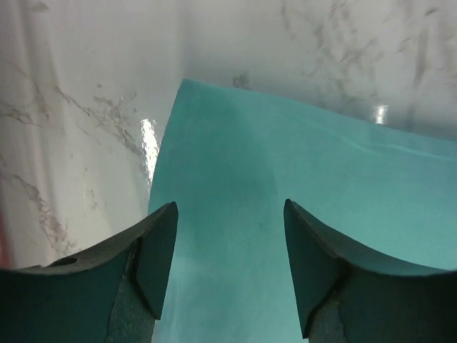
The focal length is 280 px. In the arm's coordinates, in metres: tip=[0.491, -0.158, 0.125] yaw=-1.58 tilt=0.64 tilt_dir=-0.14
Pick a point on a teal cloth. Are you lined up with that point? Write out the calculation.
Teal cloth: at (241, 151)
Going straight down, the gripper lands at: (219, 169)
Gap right in the picture: about 0.018 m
Gap up in the picture: about 0.015 m
Picture right, in the arm's axes = (cos(yaw), sin(yaw)) = (cos(-1.58), sin(-1.58)) = (-0.009, -1.000)
Picture up, in the arm's axes = (-sin(yaw), cos(yaw)) = (1.000, -0.009)
Move = gap right * picture right + gap up * picture up = 0.018 * (-0.009, -1.000) + 0.015 * (1.000, -0.009) = (0.015, -0.018) m
New position = tip + move = (0.491, -0.158) + (0.015, -0.018) = (0.506, -0.176) m
Length of the move = sqrt(0.015^2 + (-0.018)^2) = 0.023 m
Lined up (within 0.02 m)? 0.023 >= 0.02, so no
